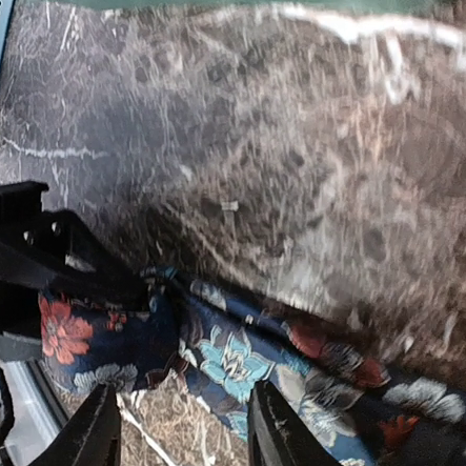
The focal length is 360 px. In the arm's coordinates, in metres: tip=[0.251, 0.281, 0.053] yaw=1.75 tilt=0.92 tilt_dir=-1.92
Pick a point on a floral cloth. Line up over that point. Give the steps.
Floral cloth: pixel (373, 413)
Where the gripper would land: (262, 360)
Offset right in the image ~ 0.043 m
Offset up in the image ~ -0.008 m
Image right, in the arm's axes = (cos(yaw), sin(yaw)) = (cos(1.75), sin(1.75)) = (-0.178, 0.984)
Image up, in the arm's axes = (-sin(yaw), cos(yaw)) = (-0.984, -0.178)
Move = offset right * image right + offset up * image up = 0.043 * (-0.178, 0.984) + (-0.008) * (-0.984, -0.178) = (0.000, 0.044) m
New position = tip + move = (0.251, 0.281) + (0.000, 0.044) = (0.251, 0.325) m
Length of the move = sqrt(0.000**2 + 0.044**2) = 0.044 m
Already lined up (within 0.02 m)? 0.044 >= 0.02, so no
